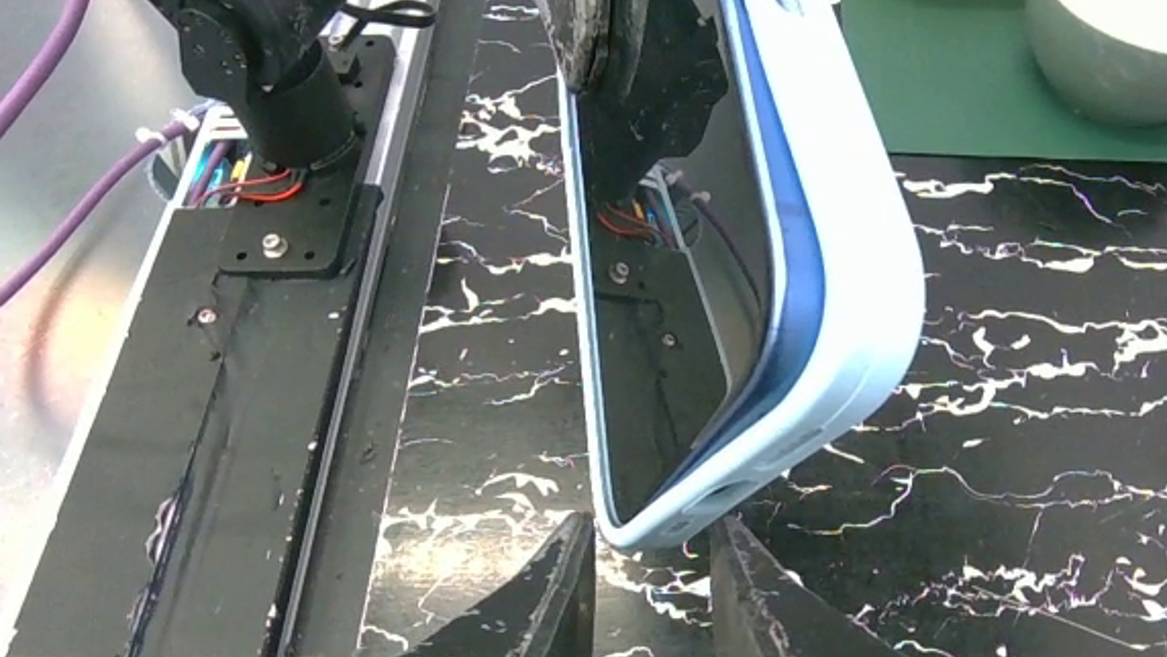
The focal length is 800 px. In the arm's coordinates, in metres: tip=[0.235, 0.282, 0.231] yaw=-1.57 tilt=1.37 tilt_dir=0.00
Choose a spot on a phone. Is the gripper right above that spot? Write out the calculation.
Phone: pixel (727, 364)
Where the gripper would land: (651, 533)
Offset right in the picture ≈ 0.009 m
Offset up in the picture ≈ -0.006 m, after correcting for the viewing angle (in raw pixels, the point is above the landing spot)
Picture right, in the arm's axes = (cos(yaw), sin(yaw)) = (cos(-1.57), sin(-1.57)) = (0.001, -1.000)
Picture up, in the arm's axes = (-sin(yaw), cos(yaw)) = (1.000, 0.001)
Move = offset right · picture right + offset up · picture up = 0.009 · (0.001, -1.000) + (-0.006) · (1.000, 0.001) = (-0.006, -0.009) m
Target = tip + move = (0.235, 0.282) + (-0.006, -0.009) = (0.229, 0.273) m
Length of the move = √((-0.006)² + (-0.009)²) = 0.011 m
Lined up (within 0.02 m)? 0.011 < 0.02, so yes
